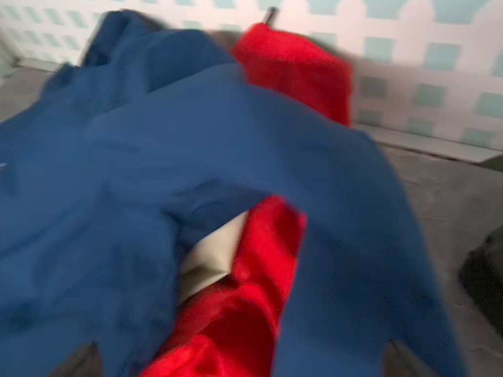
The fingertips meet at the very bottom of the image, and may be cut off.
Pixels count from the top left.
Query: So how far away from us is the beige garment at (208, 262) in this picture? Use a full sentence.
Result: From the viewpoint of this photo, the beige garment at (208, 262) is 27.8 cm away.
Query: What's the left-right separation from the fingertips to the beige garment at (208, 262)? Use a full sentence.
Result: Taken left-right from the claw, the beige garment at (208, 262) is located 3.0 cm to the left.
